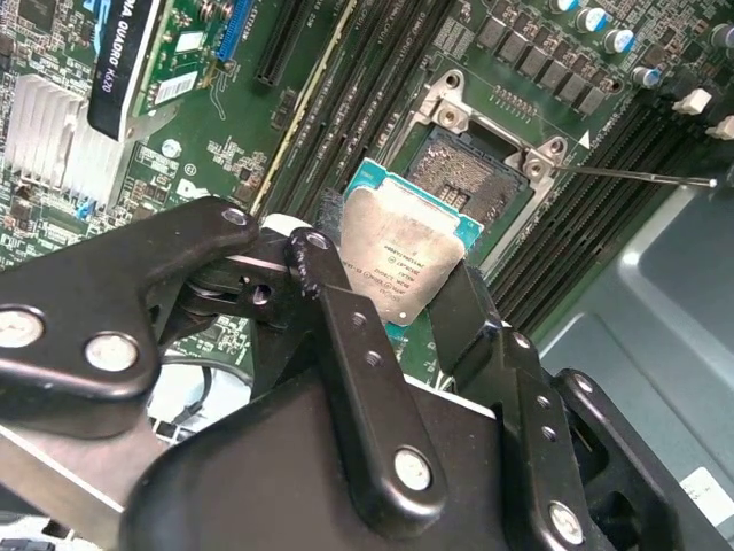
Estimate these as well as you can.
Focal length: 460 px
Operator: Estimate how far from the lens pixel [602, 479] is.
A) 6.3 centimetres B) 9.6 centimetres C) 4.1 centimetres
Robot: B
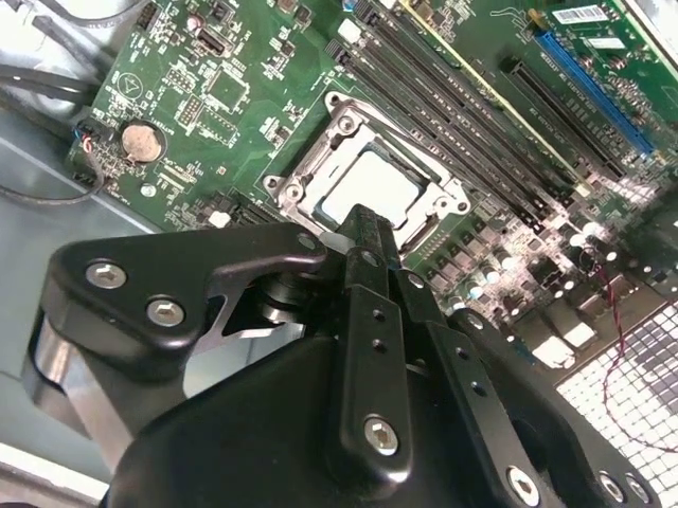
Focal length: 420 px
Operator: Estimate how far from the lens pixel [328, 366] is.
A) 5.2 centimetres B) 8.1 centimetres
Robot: B
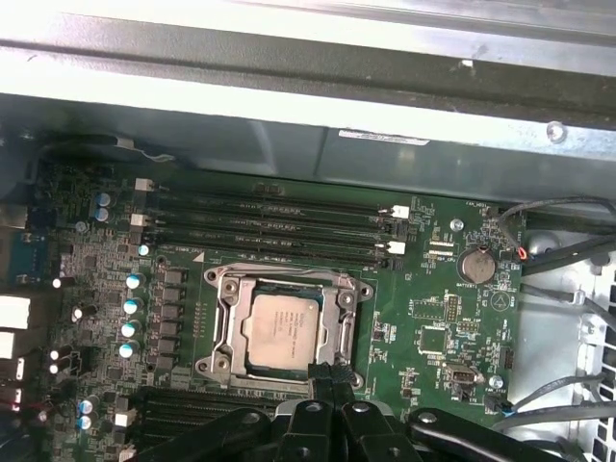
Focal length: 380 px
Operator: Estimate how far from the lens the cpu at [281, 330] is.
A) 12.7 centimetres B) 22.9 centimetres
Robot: B
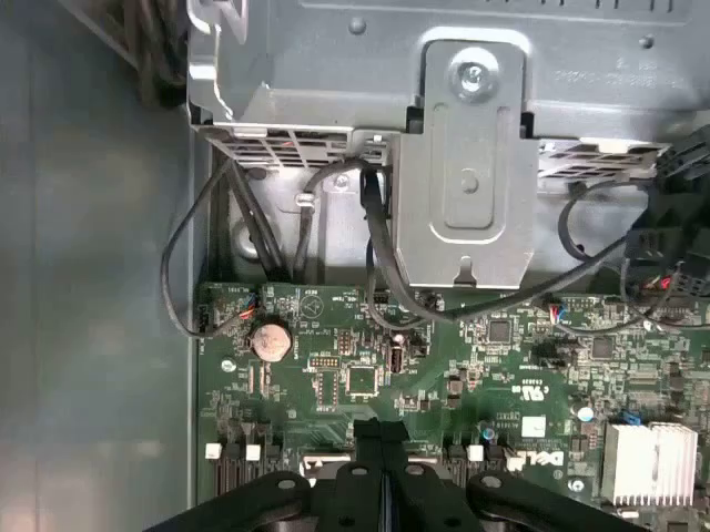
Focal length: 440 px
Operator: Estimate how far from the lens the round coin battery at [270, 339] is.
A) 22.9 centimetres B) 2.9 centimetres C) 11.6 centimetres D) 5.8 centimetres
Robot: A
